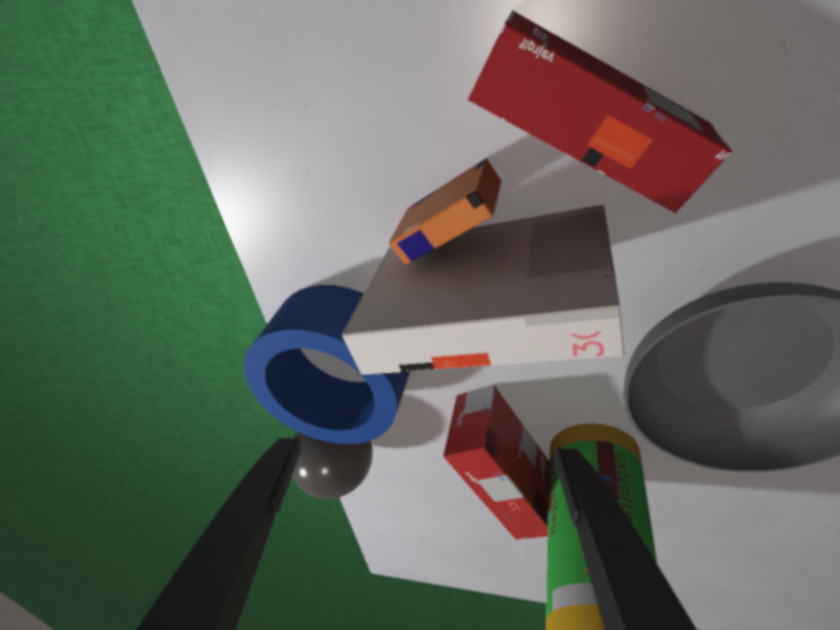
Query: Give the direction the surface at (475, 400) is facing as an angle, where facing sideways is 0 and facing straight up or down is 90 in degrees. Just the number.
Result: 0
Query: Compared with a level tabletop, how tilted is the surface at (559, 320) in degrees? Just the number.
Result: 1
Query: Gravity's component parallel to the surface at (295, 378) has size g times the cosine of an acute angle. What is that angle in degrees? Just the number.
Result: 0
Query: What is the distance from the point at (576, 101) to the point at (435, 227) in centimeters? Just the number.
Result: 8.0
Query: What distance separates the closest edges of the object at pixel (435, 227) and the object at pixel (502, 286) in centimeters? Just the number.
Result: 0.5
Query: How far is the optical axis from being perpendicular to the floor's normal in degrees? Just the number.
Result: 50
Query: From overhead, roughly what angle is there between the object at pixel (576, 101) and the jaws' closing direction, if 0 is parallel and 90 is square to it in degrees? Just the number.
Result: 23
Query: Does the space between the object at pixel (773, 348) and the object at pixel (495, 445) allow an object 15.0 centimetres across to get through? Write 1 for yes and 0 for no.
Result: 0
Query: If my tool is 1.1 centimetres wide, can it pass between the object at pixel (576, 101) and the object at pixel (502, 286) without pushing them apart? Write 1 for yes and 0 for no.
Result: 1
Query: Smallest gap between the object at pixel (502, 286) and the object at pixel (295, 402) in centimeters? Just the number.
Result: 3.0
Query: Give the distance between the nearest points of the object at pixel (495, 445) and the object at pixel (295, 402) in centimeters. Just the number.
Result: 3.8
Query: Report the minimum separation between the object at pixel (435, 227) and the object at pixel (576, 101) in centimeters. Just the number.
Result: 3.1
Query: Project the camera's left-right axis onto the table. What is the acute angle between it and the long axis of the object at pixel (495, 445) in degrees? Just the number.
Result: 56
